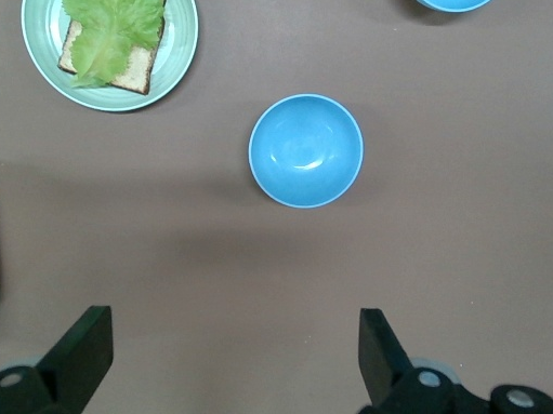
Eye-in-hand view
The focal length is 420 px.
the green plate depth value (centimeters): 48.6
the brighter blue bowl at (305,144) span across (centimeters): 13.4
